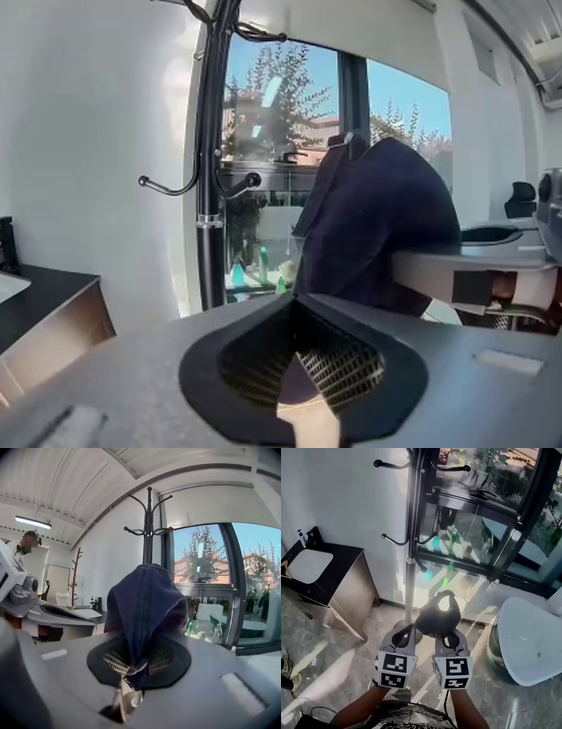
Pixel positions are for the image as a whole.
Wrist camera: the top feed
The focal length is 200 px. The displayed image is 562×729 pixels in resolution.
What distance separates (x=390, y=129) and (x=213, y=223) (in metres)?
1.086

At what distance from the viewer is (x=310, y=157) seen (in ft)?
3.028

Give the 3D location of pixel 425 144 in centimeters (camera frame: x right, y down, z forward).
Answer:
(91.6, -48.7, 104.5)

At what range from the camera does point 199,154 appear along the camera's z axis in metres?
0.322

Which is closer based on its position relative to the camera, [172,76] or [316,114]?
[172,76]

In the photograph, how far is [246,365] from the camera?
7.4 centimetres

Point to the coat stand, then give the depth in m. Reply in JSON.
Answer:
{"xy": [213, 127], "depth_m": 0.310}

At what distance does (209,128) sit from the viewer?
31.0cm

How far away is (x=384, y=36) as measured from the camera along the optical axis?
0.765 m

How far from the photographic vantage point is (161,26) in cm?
42.1

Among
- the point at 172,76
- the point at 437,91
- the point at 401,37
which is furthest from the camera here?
the point at 437,91

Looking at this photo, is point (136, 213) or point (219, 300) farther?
point (136, 213)

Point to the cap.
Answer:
[375, 220]

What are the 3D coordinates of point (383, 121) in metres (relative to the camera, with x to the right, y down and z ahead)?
(0.563, -0.553, 0.941)

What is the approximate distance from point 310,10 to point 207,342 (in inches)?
48.68

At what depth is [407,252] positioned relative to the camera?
110 millimetres

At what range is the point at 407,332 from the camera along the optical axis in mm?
66

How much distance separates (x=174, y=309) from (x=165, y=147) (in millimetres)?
501

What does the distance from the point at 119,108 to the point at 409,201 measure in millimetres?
727
